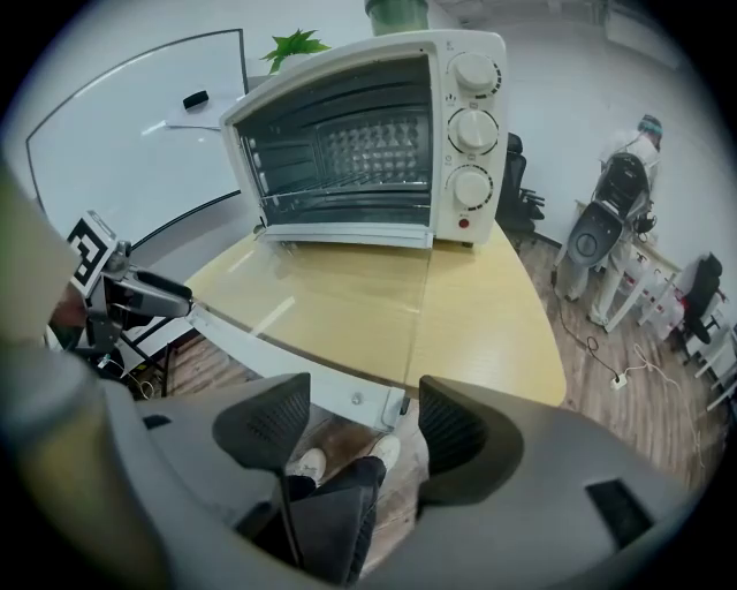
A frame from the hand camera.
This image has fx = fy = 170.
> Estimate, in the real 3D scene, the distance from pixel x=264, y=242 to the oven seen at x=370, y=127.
15 in
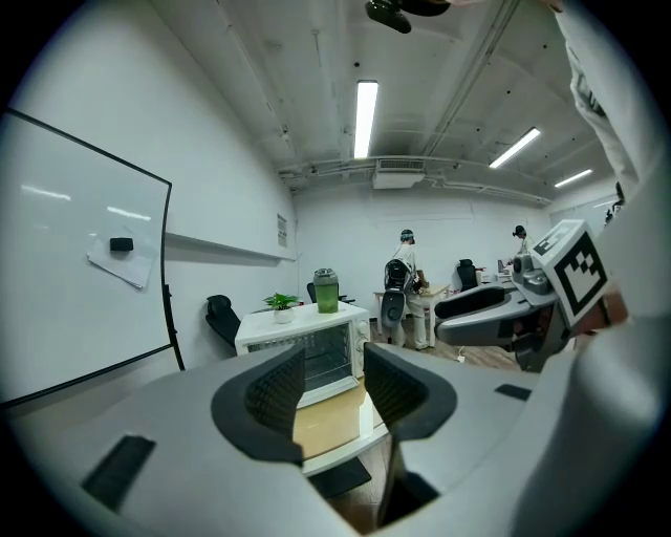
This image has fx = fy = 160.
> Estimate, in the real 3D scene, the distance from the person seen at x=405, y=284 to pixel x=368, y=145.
78 in
